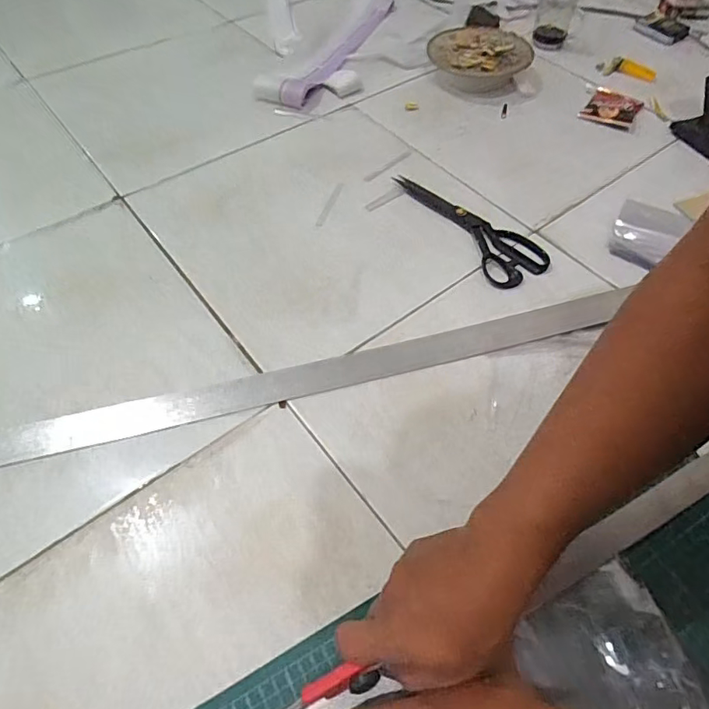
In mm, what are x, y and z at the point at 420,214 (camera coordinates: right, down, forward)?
(90, -190, 668)

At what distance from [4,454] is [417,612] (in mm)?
397

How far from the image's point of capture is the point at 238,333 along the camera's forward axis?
56.6 cm

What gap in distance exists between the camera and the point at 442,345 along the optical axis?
0.550 metres

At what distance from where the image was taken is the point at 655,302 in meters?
0.285

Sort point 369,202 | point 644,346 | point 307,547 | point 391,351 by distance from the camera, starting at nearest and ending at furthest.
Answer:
point 644,346, point 307,547, point 391,351, point 369,202

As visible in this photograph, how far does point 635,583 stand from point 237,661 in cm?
31.9

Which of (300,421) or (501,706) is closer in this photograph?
(501,706)

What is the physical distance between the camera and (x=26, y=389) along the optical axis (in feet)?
1.689

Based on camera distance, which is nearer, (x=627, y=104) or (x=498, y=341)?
(x=498, y=341)

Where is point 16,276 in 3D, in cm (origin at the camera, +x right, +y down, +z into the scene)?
(-39.3, -9.2, 60.4)

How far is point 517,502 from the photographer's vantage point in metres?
0.317

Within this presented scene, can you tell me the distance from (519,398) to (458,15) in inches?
34.07

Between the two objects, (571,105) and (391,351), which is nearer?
(391,351)

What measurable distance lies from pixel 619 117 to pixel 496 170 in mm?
256

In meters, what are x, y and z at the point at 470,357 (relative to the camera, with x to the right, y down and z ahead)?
(0.126, 0.002, 0.542)

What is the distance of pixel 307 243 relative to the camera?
64.2 cm

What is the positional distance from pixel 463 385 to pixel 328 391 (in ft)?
0.460

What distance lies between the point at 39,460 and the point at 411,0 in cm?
114.6

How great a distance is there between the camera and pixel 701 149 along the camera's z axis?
73.8 centimetres

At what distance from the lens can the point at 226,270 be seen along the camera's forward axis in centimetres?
60.7

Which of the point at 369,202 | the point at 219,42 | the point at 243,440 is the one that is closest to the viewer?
the point at 243,440

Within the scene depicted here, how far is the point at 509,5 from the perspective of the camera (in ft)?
3.375
